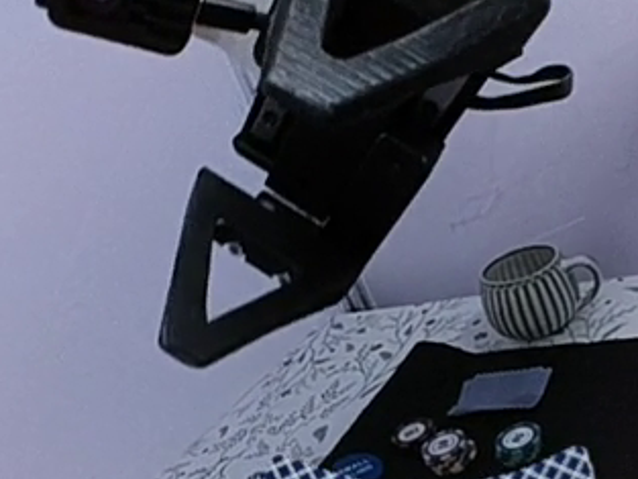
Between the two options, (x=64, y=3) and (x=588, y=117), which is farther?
(x=588, y=117)

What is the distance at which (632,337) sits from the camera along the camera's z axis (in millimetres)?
598

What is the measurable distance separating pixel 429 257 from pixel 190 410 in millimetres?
387

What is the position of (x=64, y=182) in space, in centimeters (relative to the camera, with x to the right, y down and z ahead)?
(-29.4, -6.8, 76.6)

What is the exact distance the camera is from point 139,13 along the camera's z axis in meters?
0.213

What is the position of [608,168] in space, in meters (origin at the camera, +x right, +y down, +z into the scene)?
(0.330, -0.086, 0.747)

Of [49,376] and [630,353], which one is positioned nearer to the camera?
[630,353]

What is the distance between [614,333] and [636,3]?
34.8 cm

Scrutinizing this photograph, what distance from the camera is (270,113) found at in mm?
242

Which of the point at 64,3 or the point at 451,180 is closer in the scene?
the point at 64,3

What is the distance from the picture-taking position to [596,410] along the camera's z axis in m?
0.530

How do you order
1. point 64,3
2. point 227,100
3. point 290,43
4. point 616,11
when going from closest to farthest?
1. point 290,43
2. point 64,3
3. point 616,11
4. point 227,100

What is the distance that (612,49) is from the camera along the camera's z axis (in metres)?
0.688

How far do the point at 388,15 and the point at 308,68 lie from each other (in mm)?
75

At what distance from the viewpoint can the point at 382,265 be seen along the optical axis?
1026mm

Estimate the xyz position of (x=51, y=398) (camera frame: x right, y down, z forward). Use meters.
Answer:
(-0.294, 0.167, 0.708)

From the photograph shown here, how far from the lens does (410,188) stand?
21.7 centimetres

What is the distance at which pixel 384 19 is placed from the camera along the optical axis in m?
0.195

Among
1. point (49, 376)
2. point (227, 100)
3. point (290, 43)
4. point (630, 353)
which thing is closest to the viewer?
point (290, 43)

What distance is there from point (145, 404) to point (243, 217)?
618 millimetres

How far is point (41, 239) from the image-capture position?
0.736 meters

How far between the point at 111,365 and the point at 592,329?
53.1cm

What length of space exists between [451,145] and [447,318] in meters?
0.221
